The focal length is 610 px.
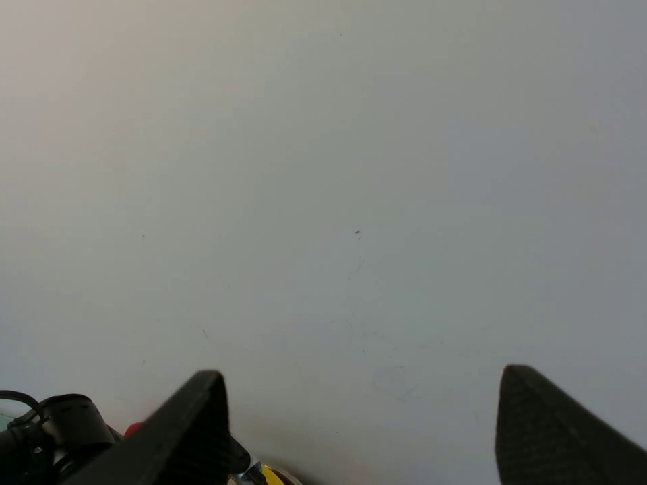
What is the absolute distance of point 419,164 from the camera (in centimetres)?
55.6

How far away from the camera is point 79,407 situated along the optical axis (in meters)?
0.483

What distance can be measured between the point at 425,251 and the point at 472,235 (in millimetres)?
50

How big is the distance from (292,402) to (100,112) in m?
0.403

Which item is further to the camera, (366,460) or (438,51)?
(366,460)

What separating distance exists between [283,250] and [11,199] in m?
0.361

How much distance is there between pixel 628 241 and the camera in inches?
20.45

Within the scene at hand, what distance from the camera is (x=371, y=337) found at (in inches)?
26.31

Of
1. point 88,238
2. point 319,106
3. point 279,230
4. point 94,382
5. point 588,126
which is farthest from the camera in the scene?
point 94,382

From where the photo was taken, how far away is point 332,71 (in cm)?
54.6

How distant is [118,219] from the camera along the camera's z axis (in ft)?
2.355

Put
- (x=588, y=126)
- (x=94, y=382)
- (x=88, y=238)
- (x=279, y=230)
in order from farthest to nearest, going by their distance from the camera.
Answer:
(x=94, y=382) → (x=88, y=238) → (x=279, y=230) → (x=588, y=126)

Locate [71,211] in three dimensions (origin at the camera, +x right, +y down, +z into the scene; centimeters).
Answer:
(-29.8, -3.6, 73.9)

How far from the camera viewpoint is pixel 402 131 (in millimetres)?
547

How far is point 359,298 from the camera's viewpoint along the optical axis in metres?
0.650

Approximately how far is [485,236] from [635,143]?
147 mm

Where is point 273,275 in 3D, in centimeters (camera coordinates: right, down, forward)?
(-5.5, 3.6, 67.6)

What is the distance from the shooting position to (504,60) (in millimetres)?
489

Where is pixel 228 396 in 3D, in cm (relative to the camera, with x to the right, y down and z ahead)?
(-12.3, 20.0, 79.5)

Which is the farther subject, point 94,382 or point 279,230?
point 94,382

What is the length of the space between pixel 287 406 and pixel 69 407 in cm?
33.3

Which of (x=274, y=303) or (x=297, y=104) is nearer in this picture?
(x=297, y=104)

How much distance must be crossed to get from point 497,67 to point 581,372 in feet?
1.011
